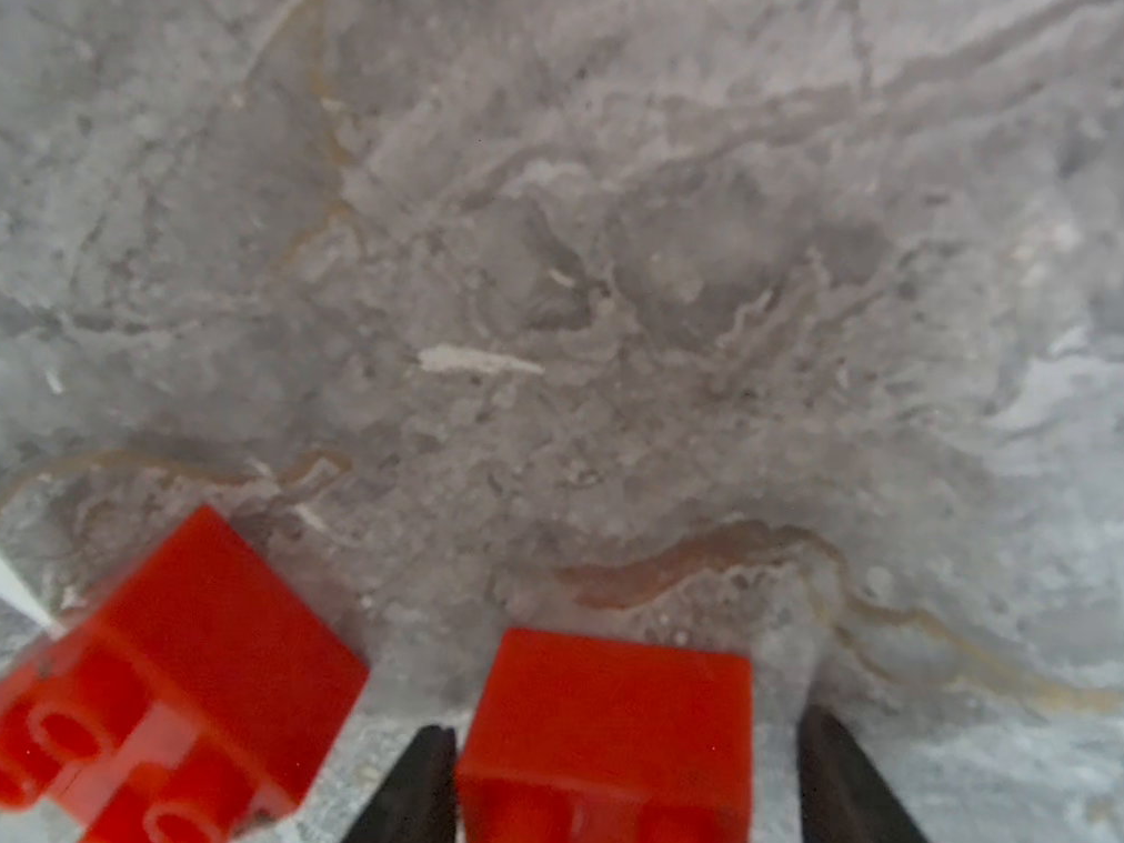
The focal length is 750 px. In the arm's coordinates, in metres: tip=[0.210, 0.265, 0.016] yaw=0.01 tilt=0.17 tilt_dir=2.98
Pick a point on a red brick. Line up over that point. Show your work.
Red brick: at (604, 794)
Where the gripper would land: (641, 767)
Offset right in the picture ≈ -0.002 m
Offset up in the picture ≈ 0.014 m (as if seen from straight overhead; perspective puts the point's pixel below the landing spot)
Picture right, in the arm's axes = (cos(yaw), sin(yaw)) = (cos(0.01), sin(0.01)) = (1.000, 0.010)
Picture up, in the arm's axes = (-sin(yaw), cos(yaw)) = (-0.010, 1.000)
Move = offset right · picture right + offset up · picture up = -0.002 · (1.000, 0.010) + 0.014 · (-0.010, 1.000) = (-0.002, 0.014) m
Target = tip + move = (0.210, 0.265) + (-0.002, 0.014) = (0.208, 0.279) m
Length of the move = √((-0.002)² + 0.014²) = 0.014 m
Lined up before moving (within 0.02 m)? 0.014 < 0.02, so yes
